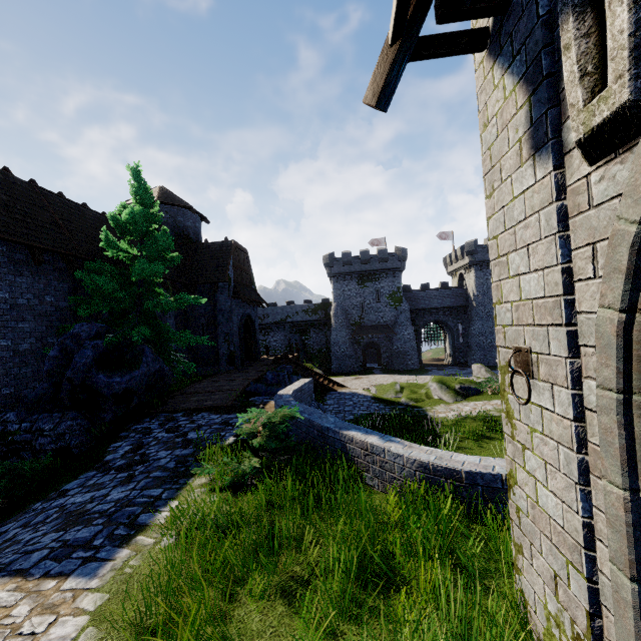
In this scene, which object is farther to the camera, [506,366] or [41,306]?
[41,306]

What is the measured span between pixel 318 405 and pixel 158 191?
20568 mm

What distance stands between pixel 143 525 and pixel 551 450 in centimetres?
511

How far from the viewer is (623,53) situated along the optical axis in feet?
4.31

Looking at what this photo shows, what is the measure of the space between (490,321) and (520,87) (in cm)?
4705

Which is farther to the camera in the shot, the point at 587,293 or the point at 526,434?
the point at 526,434

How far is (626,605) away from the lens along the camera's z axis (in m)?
1.32

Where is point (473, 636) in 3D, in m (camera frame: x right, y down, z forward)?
(1.14, 2.35, 2.39)

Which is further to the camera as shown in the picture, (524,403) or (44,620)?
(44,620)

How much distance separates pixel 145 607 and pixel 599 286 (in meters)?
4.44

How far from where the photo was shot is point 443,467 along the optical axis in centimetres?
429

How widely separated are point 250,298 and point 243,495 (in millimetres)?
19134

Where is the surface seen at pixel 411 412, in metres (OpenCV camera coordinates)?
(4.46, 4.51, 15.77)

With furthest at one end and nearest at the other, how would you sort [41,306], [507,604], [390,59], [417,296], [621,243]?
[417,296] → [41,306] → [507,604] → [390,59] → [621,243]

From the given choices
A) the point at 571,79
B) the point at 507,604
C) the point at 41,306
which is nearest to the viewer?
the point at 571,79

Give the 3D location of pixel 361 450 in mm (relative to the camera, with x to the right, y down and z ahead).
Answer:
(694, 2219, 5484)

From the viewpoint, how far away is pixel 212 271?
2142cm

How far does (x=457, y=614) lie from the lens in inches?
98.3

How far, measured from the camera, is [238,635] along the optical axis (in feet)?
9.07

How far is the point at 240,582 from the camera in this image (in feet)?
11.0

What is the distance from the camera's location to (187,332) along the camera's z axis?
1302 cm

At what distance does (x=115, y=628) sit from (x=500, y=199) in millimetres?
4965

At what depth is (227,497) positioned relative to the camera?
472 cm
